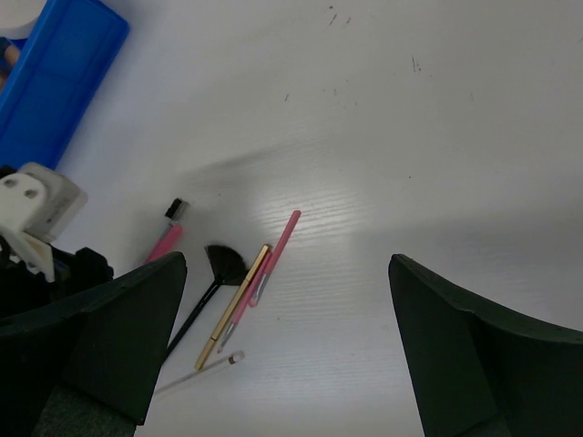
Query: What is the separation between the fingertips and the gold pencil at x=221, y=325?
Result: Estimated at 9.3 in.
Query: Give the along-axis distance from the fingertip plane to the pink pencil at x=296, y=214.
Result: Something like 5.3 in.
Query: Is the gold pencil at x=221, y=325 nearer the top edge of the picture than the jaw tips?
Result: No.
